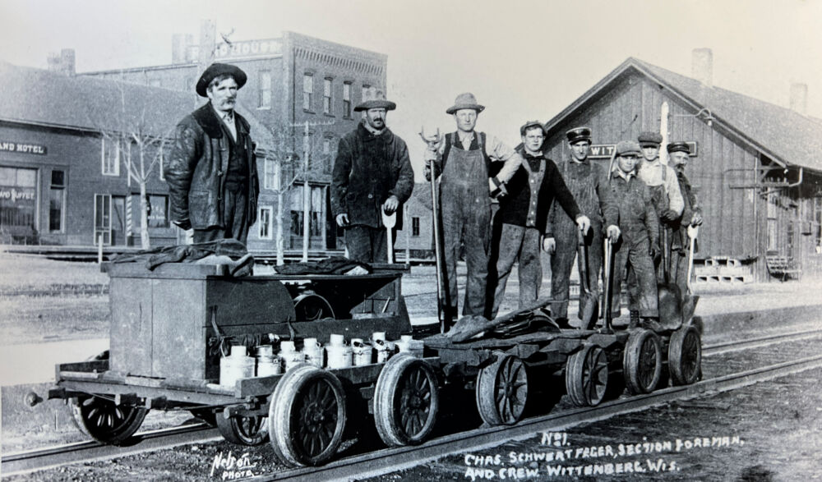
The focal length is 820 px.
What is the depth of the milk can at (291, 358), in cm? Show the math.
Edges: (287, 340), (287, 371)
Physical span ≈ 18.3 cm
Span in pixels = 371 - 340 = 31 px
Distance = focal length · physical span / span in pixels = 820 · 18.3 / 31 = 484.1 cm
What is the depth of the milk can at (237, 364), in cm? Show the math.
Edges: (233, 345), (233, 387)
Physical span ≈ 22.9 cm
Span in pixels = 387 - 345 = 42 px
Distance = focal length · physical span / span in pixels = 820 · 22.9 / 42 = 447.1 cm
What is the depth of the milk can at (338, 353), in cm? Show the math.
Edges: (338, 334), (338, 369)
Physical span ≈ 21.3 cm
Span in pixels = 369 - 334 = 35 px
Distance = focal length · physical span / span in pixels = 820 · 21.3 / 35 = 499.0 cm
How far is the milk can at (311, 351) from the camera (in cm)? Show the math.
Edges: (313, 337), (313, 365)
Physical span ≈ 17.0 cm
Span in pixels = 365 - 337 = 28 px
Distance = focal length · physical span / span in pixels = 820 · 17.0 / 28 = 497.9 cm
